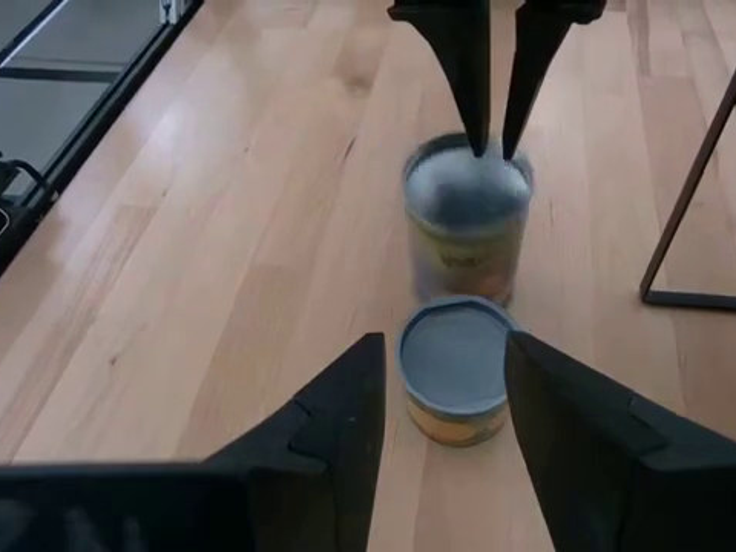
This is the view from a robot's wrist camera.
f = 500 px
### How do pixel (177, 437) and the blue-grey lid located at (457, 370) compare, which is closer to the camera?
The blue-grey lid located at (457, 370)

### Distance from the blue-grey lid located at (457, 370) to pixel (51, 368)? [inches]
10.4 inches

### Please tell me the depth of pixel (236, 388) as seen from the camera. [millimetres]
309 millimetres

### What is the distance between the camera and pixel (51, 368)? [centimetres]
33.5 centimetres

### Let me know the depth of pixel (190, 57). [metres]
0.528 metres

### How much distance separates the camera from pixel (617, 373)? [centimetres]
28.1 centimetres

